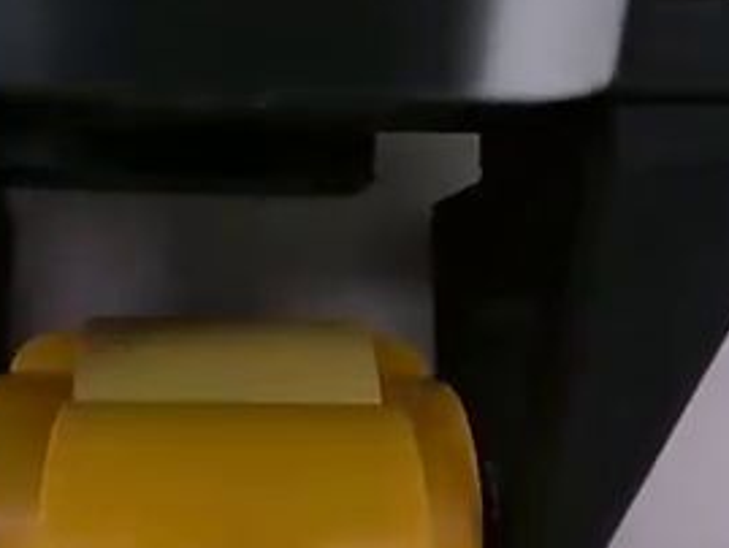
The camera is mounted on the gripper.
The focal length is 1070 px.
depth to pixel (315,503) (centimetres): 8.5
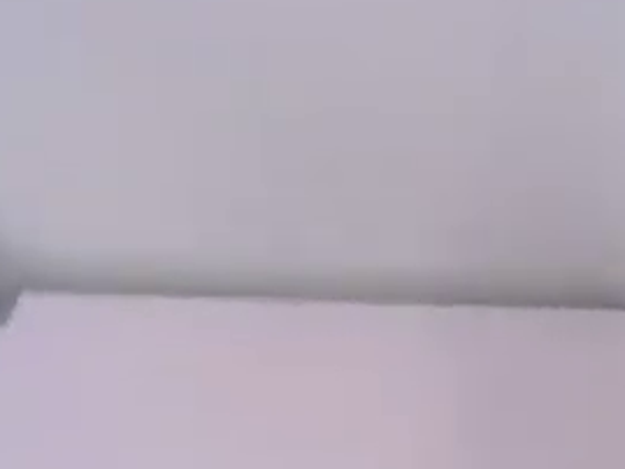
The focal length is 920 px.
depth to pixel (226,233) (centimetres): 58.3
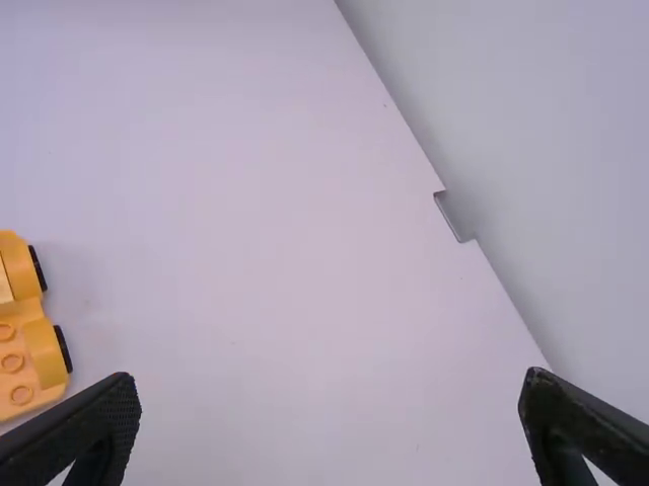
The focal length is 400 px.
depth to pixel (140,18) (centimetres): 34.8
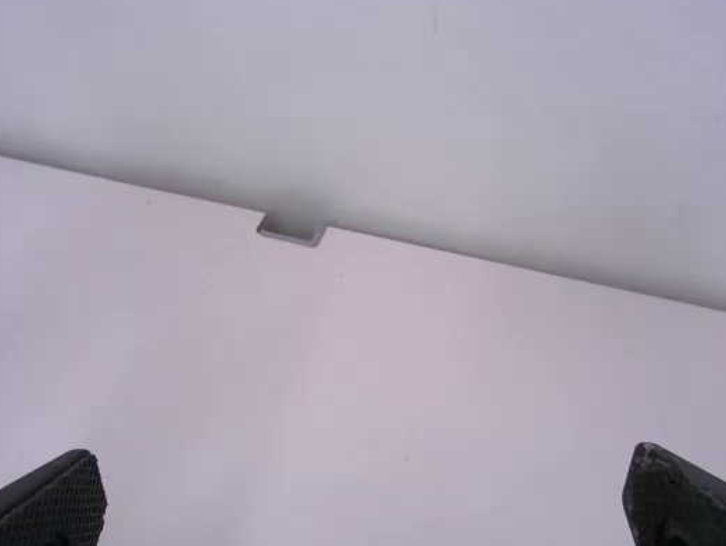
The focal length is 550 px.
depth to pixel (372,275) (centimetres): 49.8
